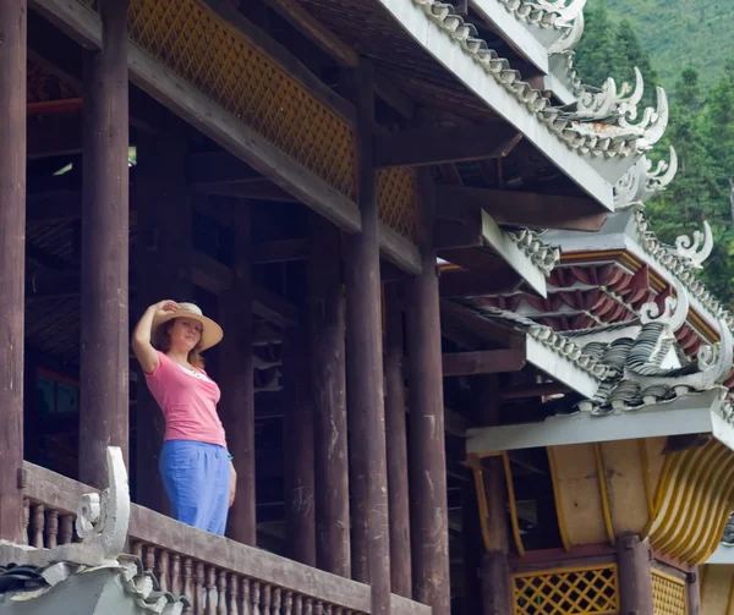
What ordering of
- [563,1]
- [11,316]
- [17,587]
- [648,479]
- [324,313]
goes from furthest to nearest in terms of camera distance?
1. [563,1]
2. [648,479]
3. [324,313]
4. [11,316]
5. [17,587]

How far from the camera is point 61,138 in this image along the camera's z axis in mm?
14278

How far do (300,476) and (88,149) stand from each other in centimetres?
587

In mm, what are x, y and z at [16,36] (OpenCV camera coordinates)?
(-1297, -1005, 10167)

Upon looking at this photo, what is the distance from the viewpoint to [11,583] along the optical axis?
8.05 metres

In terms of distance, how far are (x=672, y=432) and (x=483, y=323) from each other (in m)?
1.52

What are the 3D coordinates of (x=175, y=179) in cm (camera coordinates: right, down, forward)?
(-101, -68, 1454)

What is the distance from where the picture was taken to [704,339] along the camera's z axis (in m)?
29.0

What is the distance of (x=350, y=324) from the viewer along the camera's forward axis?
14734 mm

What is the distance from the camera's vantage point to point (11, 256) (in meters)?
9.71

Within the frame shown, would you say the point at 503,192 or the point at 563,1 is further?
the point at 563,1

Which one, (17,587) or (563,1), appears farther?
(563,1)

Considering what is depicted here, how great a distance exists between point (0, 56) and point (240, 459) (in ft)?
18.5

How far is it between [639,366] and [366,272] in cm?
523

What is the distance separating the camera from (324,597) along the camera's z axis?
1320 cm

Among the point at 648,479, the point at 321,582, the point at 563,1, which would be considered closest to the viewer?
the point at 321,582

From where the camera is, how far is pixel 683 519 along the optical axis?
2018 centimetres

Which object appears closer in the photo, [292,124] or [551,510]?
[292,124]

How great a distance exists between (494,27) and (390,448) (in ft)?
14.7

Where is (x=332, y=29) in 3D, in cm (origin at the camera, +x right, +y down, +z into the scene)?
(-18, -146, 1439)

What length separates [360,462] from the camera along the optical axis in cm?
1455

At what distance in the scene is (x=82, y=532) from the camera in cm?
821

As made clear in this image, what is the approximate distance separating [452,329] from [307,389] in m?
2.27
